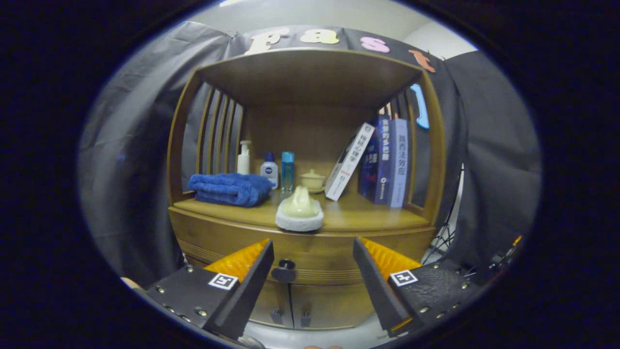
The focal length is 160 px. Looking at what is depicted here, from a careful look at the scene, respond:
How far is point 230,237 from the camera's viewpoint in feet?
0.747

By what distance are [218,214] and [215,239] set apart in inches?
2.20

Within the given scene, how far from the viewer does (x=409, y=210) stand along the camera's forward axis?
316 millimetres

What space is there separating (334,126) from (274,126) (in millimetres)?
231

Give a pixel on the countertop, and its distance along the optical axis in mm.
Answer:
[363,218], 281 mm

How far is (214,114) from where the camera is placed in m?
0.361

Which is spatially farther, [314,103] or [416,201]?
[314,103]

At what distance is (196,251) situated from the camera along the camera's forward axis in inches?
9.25

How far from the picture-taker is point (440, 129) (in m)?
0.211

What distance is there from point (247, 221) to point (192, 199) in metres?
0.204

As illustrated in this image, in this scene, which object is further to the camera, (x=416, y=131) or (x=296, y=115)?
(x=296, y=115)

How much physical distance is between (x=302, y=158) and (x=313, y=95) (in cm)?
26.8

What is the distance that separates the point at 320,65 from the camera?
0.915 ft

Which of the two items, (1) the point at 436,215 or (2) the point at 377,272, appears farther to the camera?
(1) the point at 436,215

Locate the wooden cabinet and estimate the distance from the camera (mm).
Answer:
(305,242), 224 mm

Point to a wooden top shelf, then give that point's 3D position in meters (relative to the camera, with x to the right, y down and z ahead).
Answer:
[310,77], at (-0.010, -0.321, 0.343)

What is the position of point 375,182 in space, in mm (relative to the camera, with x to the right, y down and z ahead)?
(160, 3, 391)

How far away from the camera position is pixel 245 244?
22.8 cm

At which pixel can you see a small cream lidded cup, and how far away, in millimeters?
(312, 180), 473 millimeters

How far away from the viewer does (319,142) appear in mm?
575

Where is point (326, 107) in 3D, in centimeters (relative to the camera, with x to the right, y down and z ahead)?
(4.9, -32.6, 55.7)
